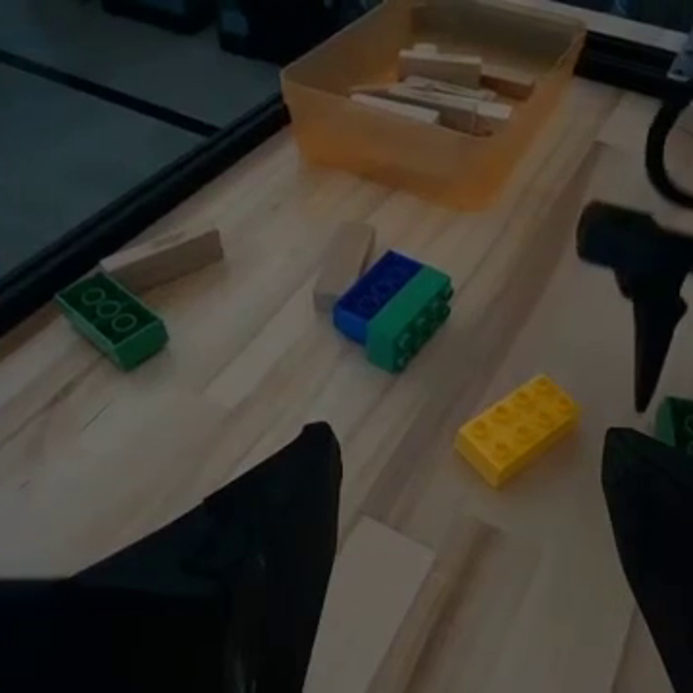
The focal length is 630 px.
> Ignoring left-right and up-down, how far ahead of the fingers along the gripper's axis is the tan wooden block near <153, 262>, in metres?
0.297 m
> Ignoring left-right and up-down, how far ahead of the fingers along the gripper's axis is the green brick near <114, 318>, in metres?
0.250 m
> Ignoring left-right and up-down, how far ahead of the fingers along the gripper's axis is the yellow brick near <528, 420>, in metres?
0.205 m
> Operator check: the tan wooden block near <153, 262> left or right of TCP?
left
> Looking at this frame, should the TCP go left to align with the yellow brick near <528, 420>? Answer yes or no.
no
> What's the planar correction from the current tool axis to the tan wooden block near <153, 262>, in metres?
left 0.185 m, down 0.027 m
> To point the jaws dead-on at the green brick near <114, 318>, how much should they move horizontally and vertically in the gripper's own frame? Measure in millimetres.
left 192 mm, down 50 mm
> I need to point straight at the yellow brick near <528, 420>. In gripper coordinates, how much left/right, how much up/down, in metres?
right 0.045 m, down 0.093 m
